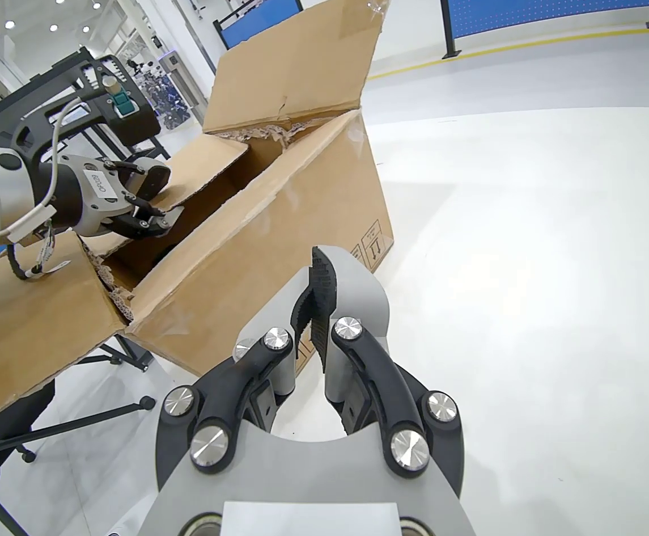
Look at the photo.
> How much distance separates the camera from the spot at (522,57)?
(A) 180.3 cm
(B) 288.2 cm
A
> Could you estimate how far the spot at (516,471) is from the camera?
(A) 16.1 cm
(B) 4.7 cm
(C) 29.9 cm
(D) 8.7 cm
A
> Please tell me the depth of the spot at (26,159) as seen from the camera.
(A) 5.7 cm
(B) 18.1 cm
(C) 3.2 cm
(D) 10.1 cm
B
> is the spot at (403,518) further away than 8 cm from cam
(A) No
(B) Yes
A
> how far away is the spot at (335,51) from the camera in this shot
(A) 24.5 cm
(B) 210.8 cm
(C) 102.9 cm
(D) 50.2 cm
A
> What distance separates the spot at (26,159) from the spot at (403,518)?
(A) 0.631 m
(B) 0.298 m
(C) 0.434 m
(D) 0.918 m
B
